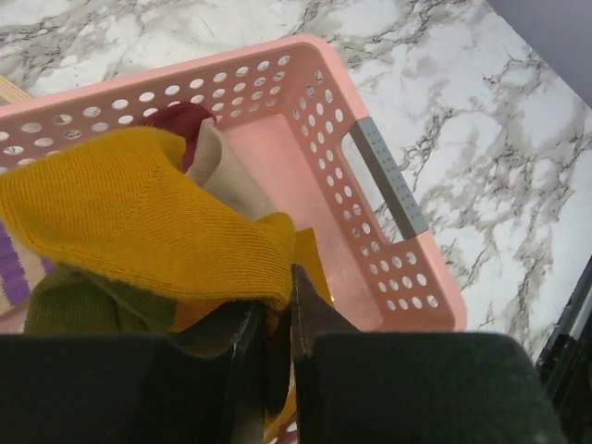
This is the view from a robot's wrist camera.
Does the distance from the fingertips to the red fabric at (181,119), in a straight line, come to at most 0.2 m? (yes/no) Yes.
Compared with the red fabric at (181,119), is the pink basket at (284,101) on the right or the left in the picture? right
